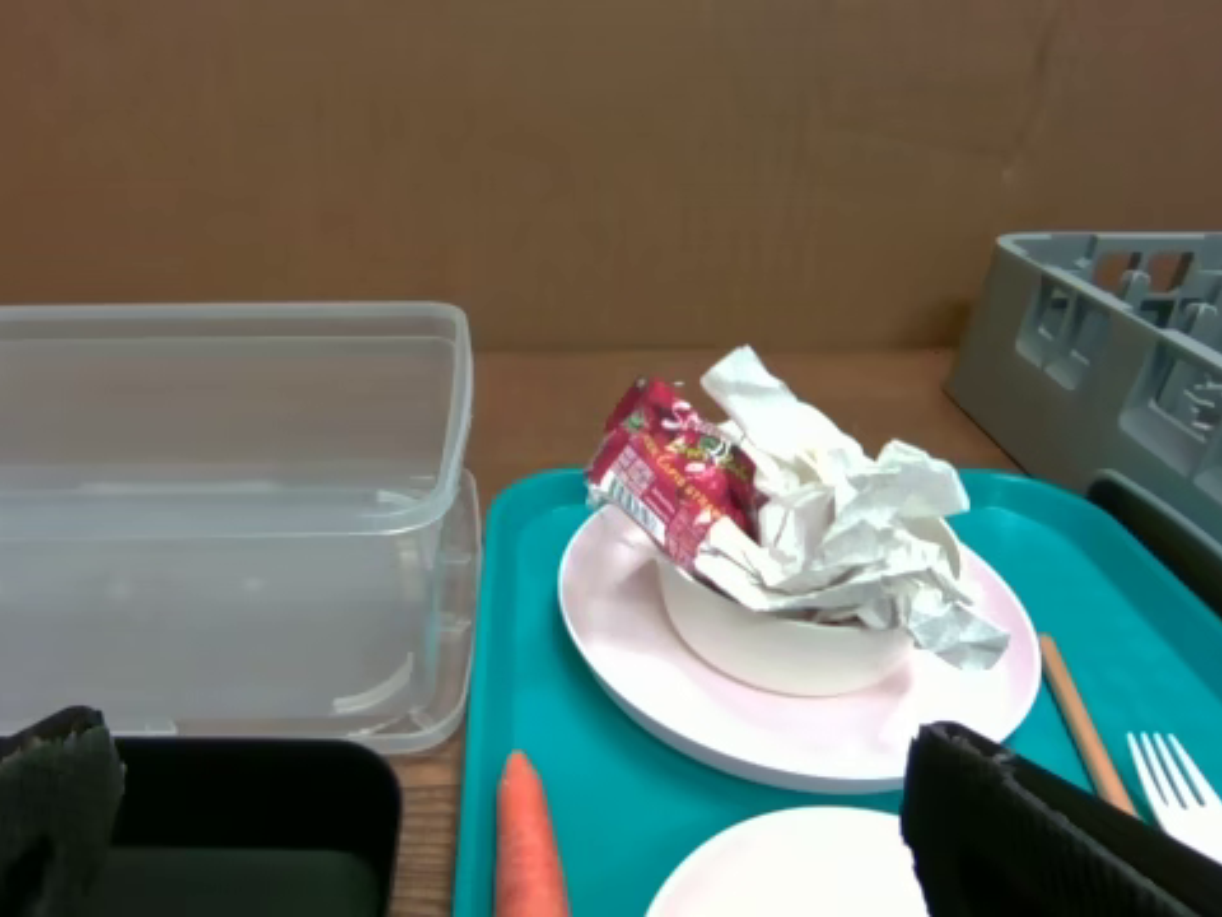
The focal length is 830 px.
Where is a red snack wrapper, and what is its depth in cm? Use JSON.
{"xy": [673, 472], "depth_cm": 32.6}
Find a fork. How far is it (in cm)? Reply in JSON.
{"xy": [1192, 816], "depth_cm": 26.4}
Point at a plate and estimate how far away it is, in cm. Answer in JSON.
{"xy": [798, 742], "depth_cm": 29.0}
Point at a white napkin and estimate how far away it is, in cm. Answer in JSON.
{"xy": [843, 561], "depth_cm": 26.2}
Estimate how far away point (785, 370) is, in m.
0.585
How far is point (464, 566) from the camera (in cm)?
38.3
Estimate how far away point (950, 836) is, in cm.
8.6
